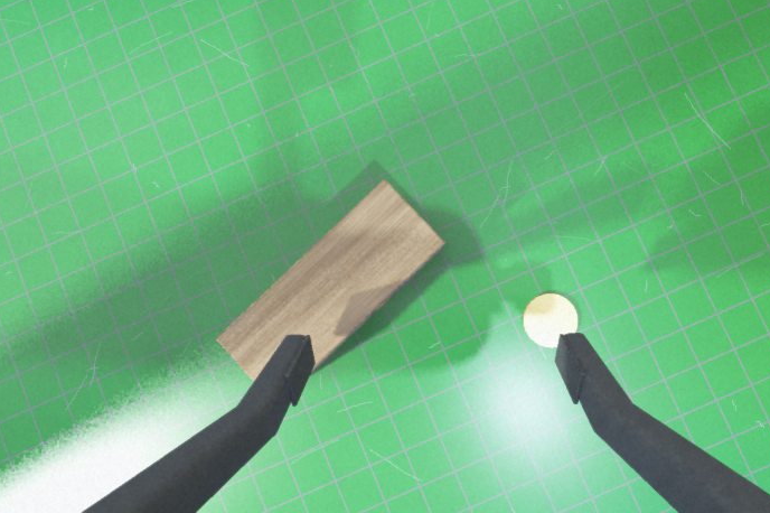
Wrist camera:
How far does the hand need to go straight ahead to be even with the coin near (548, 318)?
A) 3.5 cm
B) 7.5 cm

A

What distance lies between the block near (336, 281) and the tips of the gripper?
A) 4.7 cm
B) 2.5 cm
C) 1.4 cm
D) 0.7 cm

A

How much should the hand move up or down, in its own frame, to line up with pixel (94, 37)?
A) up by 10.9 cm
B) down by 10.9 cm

A

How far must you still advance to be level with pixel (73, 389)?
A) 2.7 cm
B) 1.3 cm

A

